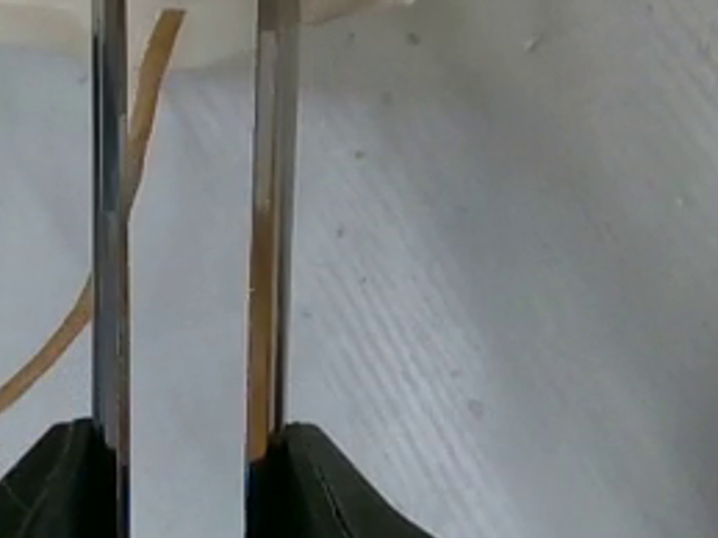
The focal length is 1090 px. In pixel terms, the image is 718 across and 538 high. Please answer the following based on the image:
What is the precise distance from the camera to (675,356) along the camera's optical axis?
27.2cm

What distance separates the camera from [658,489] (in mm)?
276

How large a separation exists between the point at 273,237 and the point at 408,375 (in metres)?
0.050

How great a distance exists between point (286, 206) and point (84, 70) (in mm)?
71

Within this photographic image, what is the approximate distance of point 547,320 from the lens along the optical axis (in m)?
0.278

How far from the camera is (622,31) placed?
268mm

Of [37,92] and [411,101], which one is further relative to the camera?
[37,92]

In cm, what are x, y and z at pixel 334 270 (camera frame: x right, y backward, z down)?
(-0.7, -28.9, 0.0)

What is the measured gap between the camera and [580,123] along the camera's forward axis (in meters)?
0.272

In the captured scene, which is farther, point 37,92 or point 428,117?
point 37,92

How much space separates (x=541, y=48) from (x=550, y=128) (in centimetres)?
1.9

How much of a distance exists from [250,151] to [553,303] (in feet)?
0.284

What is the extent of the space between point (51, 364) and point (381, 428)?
96 millimetres

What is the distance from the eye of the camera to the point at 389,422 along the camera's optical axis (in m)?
0.290

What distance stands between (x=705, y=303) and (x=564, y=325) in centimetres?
3.2

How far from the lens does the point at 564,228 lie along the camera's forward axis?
27.5 cm

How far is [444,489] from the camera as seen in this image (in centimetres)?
28.8

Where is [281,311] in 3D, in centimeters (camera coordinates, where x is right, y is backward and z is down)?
(-2.1, -28.8, 1.1)

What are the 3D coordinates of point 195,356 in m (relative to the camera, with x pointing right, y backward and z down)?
(-0.046, -0.300, 0.024)

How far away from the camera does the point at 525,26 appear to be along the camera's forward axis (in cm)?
27.2
